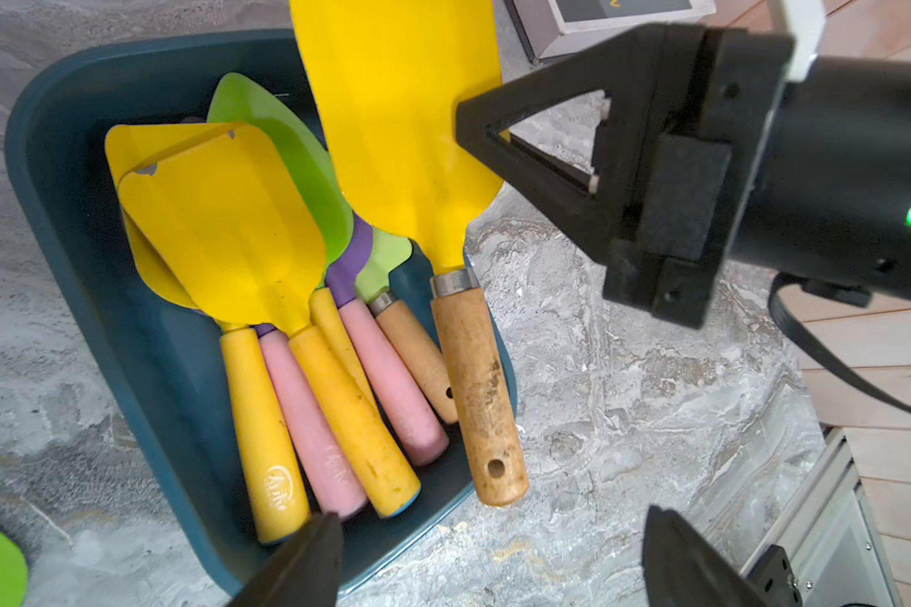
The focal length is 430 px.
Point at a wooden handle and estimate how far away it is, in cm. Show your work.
Pixel: (463, 316)
Edge pixels: (456, 404), (507, 392)
Size in pixels = sqrt((507 - 456)^2 + (404 - 392)^2) = 52 px
Actual size ≈ 2.0 cm
Distance = focal length * actual size / size in pixels = 430 * 2.0 / 52 = 16.5 cm
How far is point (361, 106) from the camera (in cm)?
14.2
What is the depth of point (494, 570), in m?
0.29
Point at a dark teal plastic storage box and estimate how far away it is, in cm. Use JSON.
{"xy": [143, 82], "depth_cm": 19.3}
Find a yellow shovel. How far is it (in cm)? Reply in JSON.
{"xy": [396, 30], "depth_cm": 14.0}
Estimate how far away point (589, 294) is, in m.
0.38
